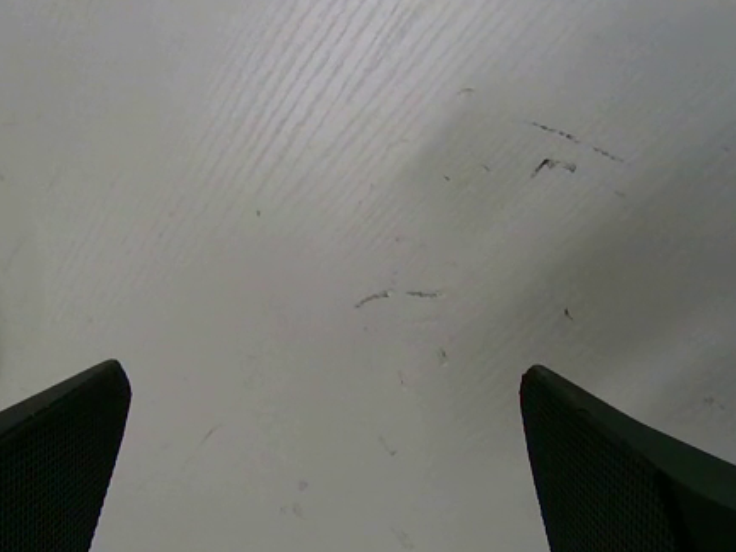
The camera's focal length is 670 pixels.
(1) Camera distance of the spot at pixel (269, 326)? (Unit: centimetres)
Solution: 28.7 centimetres
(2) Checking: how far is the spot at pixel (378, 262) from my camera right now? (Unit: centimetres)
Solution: 26.2 centimetres
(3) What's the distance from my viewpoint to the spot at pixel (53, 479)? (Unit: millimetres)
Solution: 110 millimetres
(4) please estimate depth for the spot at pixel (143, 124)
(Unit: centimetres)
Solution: 27.7 centimetres
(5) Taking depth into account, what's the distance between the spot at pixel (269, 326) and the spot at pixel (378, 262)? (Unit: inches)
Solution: 2.3 inches
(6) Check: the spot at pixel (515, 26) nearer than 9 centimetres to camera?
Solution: Nope
